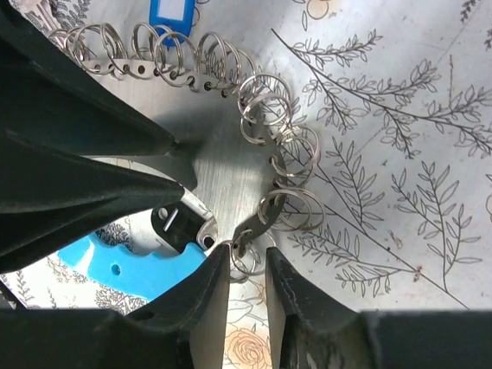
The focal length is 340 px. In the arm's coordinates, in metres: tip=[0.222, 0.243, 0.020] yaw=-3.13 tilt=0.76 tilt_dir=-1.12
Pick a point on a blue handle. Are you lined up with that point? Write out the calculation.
Blue handle: pixel (144, 276)
Where the gripper would land if lowered vertically: (259, 244)
Offset right in the image ≈ -0.061 m
Offset up in the image ≈ -0.021 m
Image right, in the arm's axes = (cos(yaw), sin(yaw)) = (cos(-3.13), sin(-3.13)) = (-1.000, -0.012)
Image up, in the arm's axes = (-sin(yaw), cos(yaw)) = (0.012, -1.000)
Move = offset right * image right + offset up * image up = -0.061 * (-1.000, -0.012) + (-0.021) * (0.012, -1.000) = (0.061, 0.022) m
Goal = tip + move = (0.222, 0.243) + (0.061, 0.022) = (0.283, 0.265) m
Length of the move = sqrt(0.061^2 + 0.022^2) = 0.065 m
Lined up (within 0.02 m)? 0.065 >= 0.02, so no
